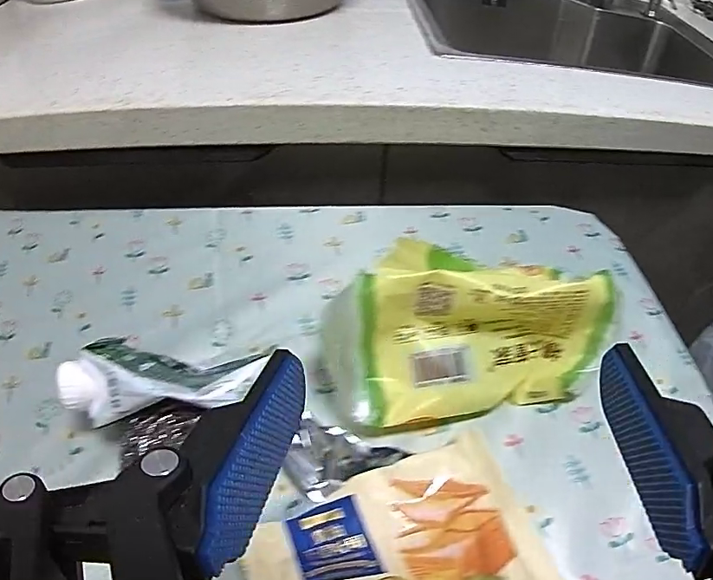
**What depth would a depth sensor at the camera report for the surface at column 688, row 194, in centimeters?**
56.1 centimetres

**I want to know how far the surface at column 12, row 115 is from the camera. I need it in centimeters.**
41.1 centimetres

**Determine the distance from the surface at column 12, row 115 to the surface at column 655, row 552. I need it in centimeters.**
60.2 centimetres

**Seen from the camera, which is farther off, the surface at column 54, row 420 or the surface at column 655, row 552?**
The surface at column 54, row 420

**Work out whether the surface at column 621, row 92 or the surface at column 373, row 448 is the more distant one.**
The surface at column 621, row 92

**How far off is the surface at column 54, row 420 from the surface at column 373, row 448, in centimeters?**
20.5 centimetres

